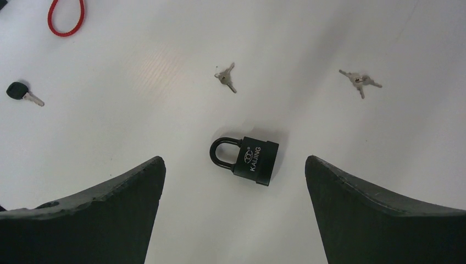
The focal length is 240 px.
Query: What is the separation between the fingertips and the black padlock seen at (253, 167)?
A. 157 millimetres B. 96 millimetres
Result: A
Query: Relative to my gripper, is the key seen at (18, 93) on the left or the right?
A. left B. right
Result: A
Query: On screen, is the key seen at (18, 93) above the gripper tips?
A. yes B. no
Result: A
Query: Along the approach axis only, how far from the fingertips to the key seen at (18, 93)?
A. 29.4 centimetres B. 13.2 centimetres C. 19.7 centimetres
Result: C
